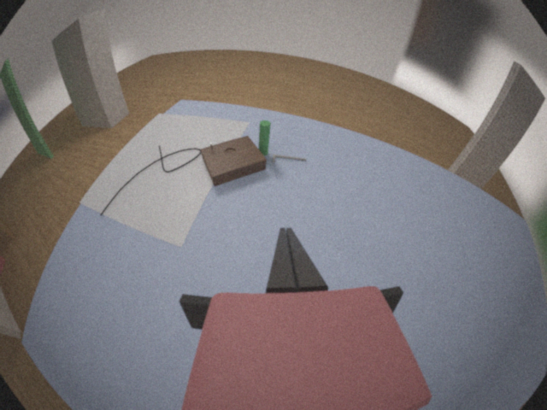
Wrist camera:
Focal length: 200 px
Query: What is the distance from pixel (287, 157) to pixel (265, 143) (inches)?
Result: 2.5in
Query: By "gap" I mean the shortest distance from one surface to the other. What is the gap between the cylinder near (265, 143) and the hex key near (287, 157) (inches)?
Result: 0.5in
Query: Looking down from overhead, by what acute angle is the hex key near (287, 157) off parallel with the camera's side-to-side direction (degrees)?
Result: 4°
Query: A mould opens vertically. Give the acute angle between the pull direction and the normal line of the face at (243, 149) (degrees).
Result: 0°
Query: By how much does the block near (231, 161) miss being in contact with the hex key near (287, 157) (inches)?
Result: 0.8in
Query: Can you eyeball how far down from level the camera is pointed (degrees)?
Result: 54°
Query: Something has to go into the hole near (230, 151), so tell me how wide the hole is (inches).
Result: 1.0in
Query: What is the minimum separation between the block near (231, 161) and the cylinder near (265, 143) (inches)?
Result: 0.3in
